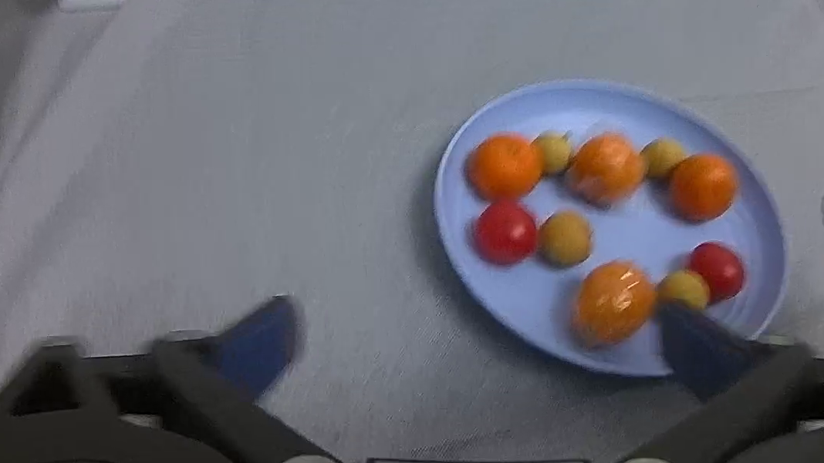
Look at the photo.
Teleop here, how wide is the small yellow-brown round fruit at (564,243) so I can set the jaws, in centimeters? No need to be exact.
I'd put it at 3 centimeters.

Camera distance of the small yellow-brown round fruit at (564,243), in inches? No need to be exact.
The camera is 11 inches from the small yellow-brown round fruit at (564,243).

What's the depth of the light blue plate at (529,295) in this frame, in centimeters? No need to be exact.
Roughly 28 centimeters from the viewpoint.

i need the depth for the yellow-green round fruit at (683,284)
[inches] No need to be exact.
Close to 11 inches.

